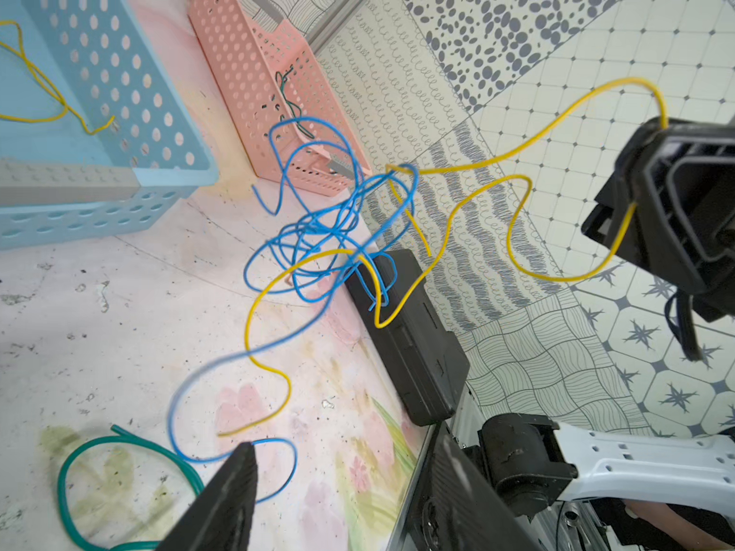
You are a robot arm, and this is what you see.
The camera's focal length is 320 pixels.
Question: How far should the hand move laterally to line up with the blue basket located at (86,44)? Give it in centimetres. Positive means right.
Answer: -19.1

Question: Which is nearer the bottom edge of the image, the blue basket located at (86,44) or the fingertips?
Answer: the fingertips

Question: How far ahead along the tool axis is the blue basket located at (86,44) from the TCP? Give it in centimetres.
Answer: 22.2

